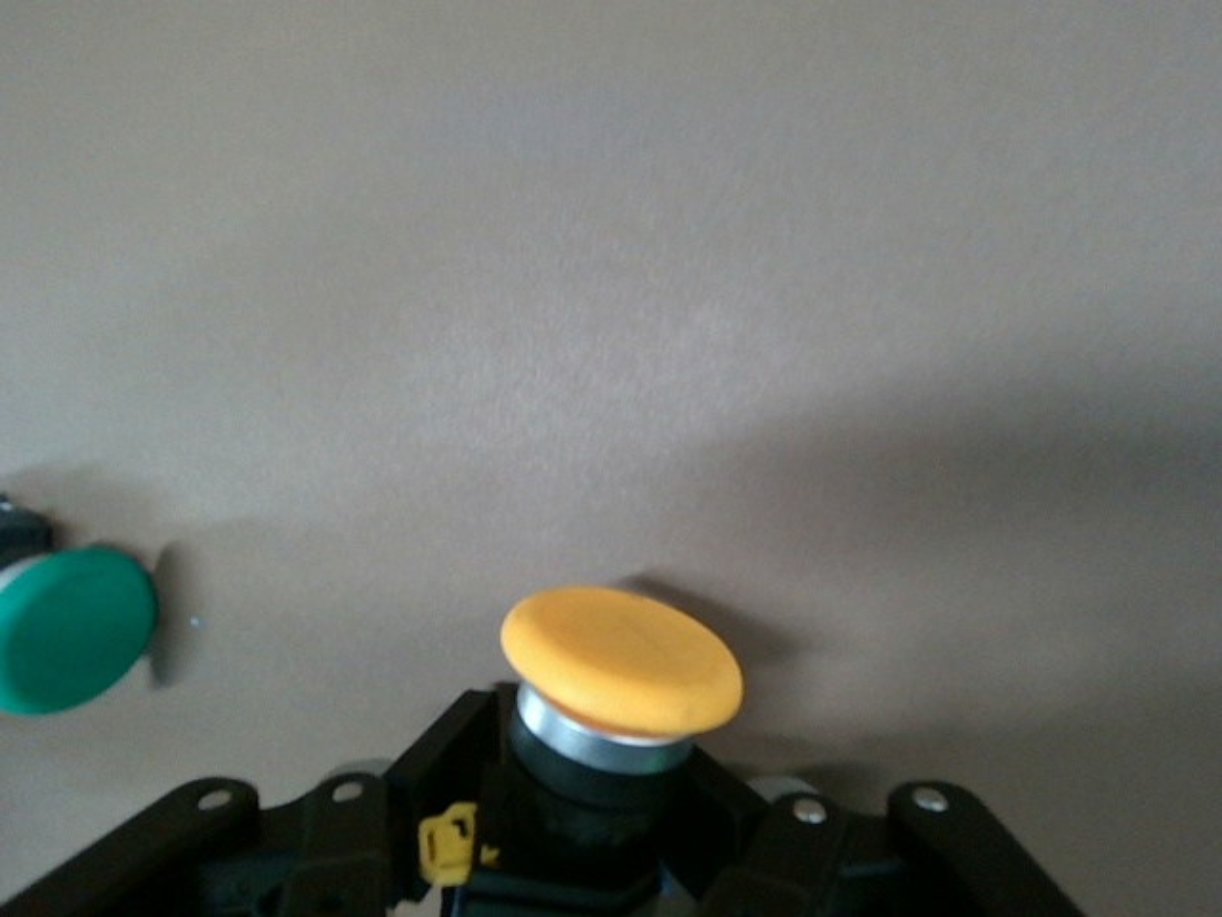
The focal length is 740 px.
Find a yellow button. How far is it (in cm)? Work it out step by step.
Pixel: (617, 660)
Edge pixels: (503, 633), (741, 693)
Size in the image = √((741 - 503)² + (693 - 633)²) = 245 px
True size ≈ 3.8 cm
Distance = focal length × true size / size in the image = 740 × 3.8 / 245 = 11.5 cm
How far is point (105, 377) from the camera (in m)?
0.188
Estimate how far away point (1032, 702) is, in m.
0.126
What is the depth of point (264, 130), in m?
0.169
